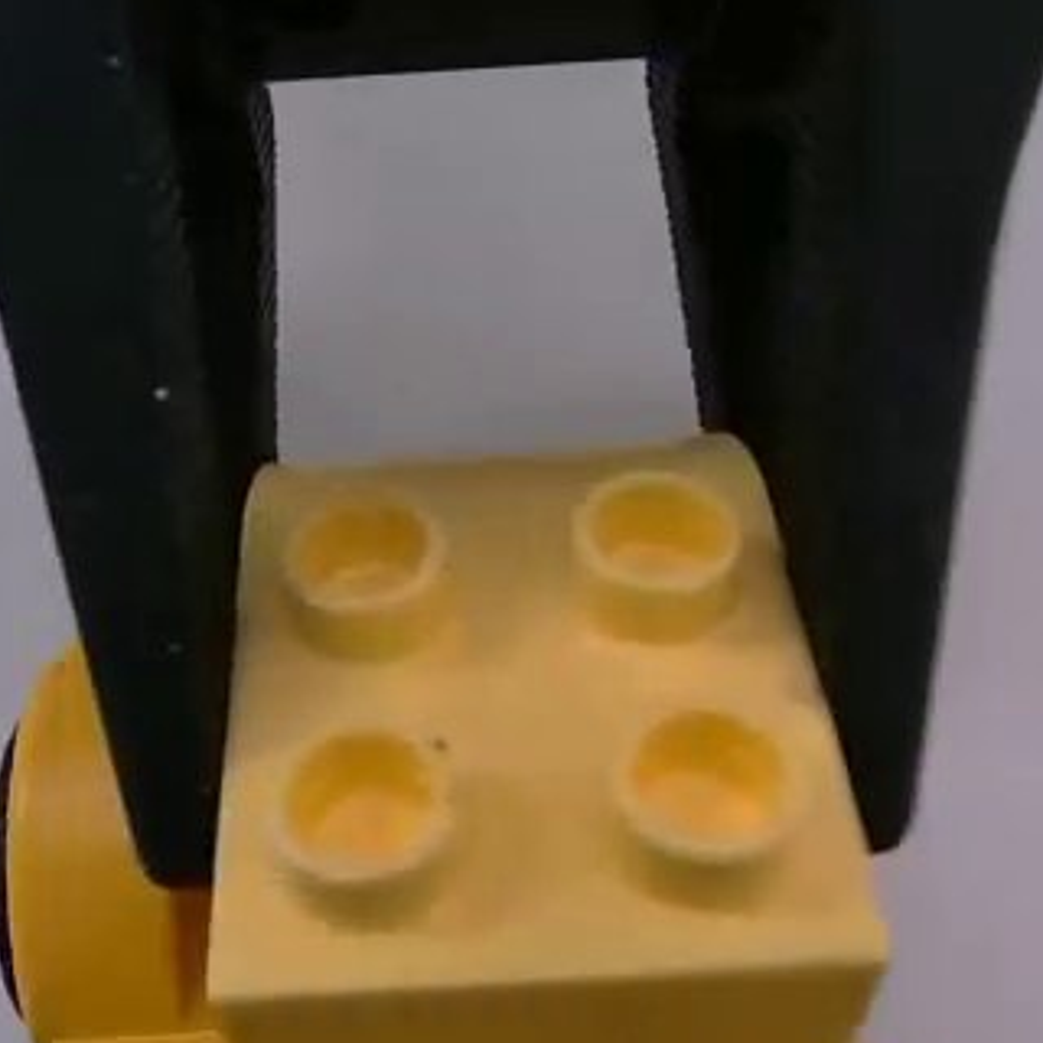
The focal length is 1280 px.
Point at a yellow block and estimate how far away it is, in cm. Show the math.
Location: (542, 865)
Opposite edges: (222, 813), (843, 767)
Apparent size = √((843 - 222)² + (813 - 767)²) = 623 px
Actual size ≈ 3.3 cm
Depth = focal length · actual size / apparent size = 1280 · 3.3 / 623 = 6.8 cm
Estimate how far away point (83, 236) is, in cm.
6.3
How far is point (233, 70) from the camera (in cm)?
10.6
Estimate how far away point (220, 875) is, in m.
0.067
